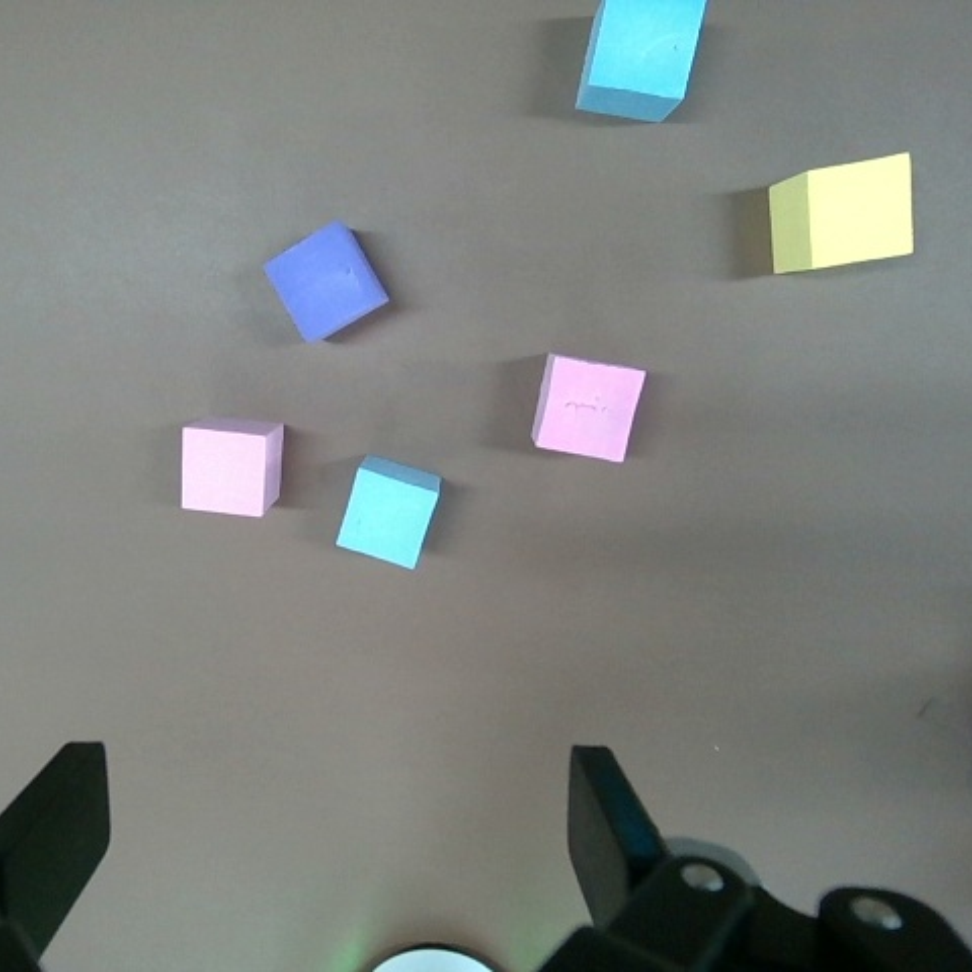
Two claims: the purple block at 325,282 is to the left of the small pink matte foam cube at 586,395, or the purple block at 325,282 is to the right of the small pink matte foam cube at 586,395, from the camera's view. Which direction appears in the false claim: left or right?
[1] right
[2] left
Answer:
1
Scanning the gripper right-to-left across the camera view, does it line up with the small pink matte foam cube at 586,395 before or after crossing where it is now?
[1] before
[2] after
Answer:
1
